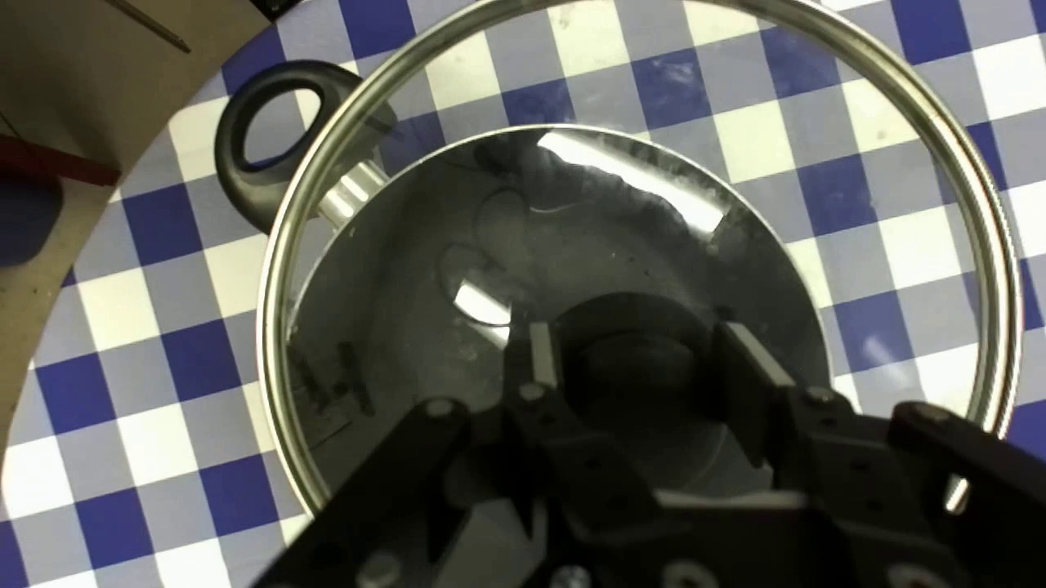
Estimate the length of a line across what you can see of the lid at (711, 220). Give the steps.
Physical span: about 23.0 cm
Edge pixels: (265, 270), (995, 189)
Apparent span = sqrt((995 - 265)^2 + (270 - 189)^2) = 734 px
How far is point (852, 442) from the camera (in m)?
0.103
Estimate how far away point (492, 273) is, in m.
0.205
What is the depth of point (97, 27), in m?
1.074
